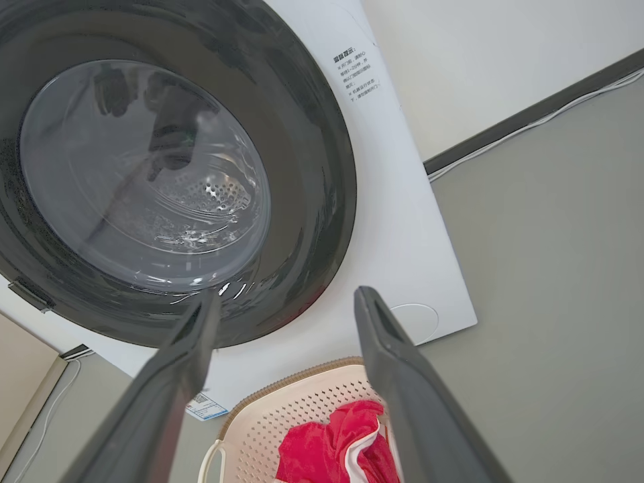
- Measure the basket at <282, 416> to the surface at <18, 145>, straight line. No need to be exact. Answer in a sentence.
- The surface at <18, 145> lies at a distance from the basket at <282, 416> of about 54 centimetres.
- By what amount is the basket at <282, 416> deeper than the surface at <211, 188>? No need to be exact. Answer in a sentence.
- The distance from the camera to the basket at <282, 416> exceeds that to the surface at <211, 188> by 13 centimetres.
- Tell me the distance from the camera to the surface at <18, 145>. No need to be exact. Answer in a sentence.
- The distance from the camera to the surface at <18, 145> is 33 centimetres.
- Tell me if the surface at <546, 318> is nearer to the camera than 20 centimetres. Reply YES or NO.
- NO
